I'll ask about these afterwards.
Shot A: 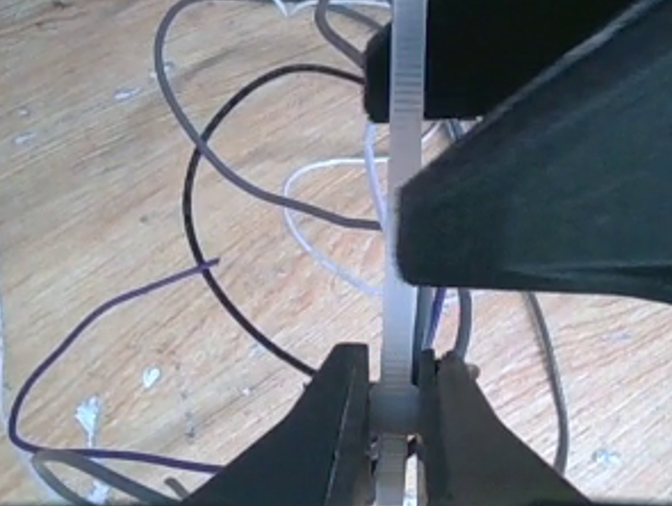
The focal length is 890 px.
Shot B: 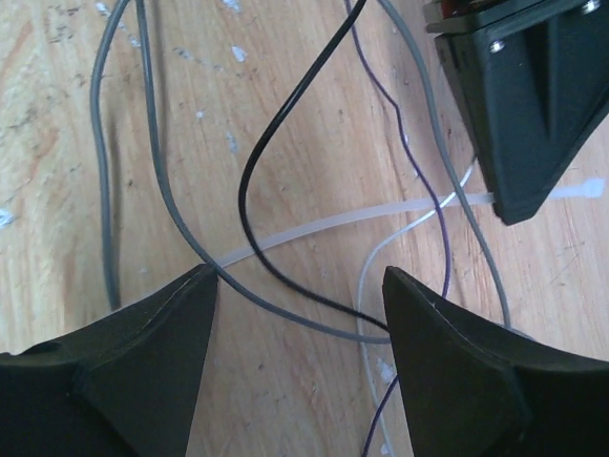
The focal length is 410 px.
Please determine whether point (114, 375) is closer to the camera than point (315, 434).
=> yes
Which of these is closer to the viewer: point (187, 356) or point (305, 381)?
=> point (187, 356)
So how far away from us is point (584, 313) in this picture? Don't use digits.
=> thirty-one centimetres
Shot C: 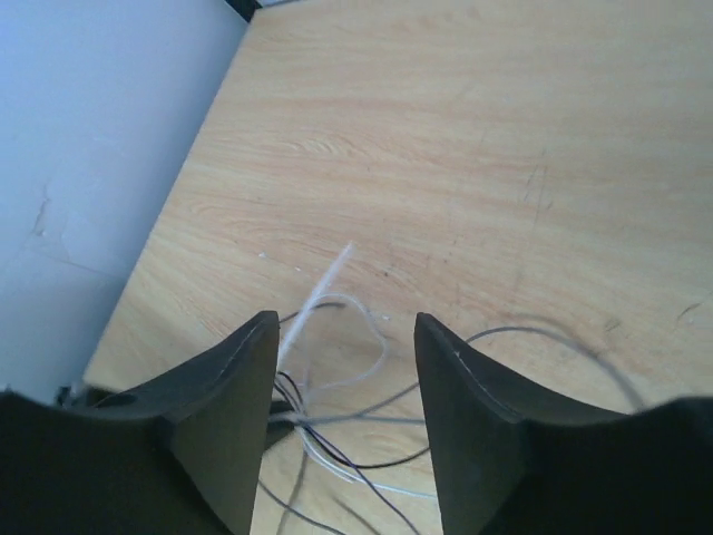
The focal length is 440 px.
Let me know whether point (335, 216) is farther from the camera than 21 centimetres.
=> yes
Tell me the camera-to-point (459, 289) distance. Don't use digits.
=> thirty-six centimetres
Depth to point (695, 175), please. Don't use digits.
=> twenty-nine centimetres
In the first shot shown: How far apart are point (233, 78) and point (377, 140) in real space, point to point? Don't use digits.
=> six centimetres
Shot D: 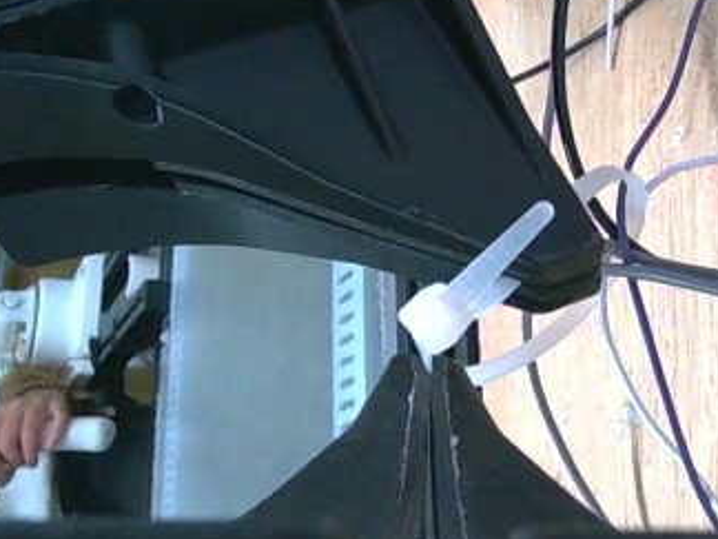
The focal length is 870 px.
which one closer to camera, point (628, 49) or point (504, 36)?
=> point (628, 49)
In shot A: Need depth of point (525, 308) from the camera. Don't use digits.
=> thirty-six centimetres
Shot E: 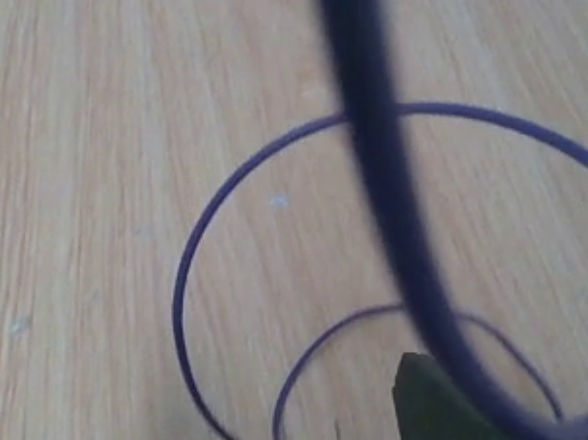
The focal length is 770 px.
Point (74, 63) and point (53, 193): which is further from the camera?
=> point (74, 63)
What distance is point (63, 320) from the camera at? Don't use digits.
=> twenty-three centimetres
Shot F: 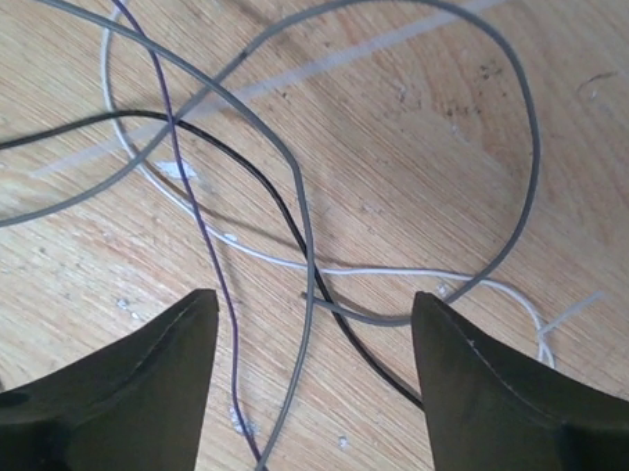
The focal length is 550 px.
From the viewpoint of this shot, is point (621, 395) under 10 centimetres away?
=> no
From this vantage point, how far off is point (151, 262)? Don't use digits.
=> twenty-three centimetres
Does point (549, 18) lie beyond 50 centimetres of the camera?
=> no
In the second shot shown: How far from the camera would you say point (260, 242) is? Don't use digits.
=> seventeen centimetres
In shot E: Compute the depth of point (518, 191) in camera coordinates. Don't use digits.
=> twenty-seven centimetres
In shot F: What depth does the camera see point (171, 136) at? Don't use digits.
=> twenty-two centimetres
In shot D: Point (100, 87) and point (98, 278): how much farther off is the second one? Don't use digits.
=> ninety-four centimetres
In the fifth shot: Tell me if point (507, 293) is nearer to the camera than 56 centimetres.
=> yes
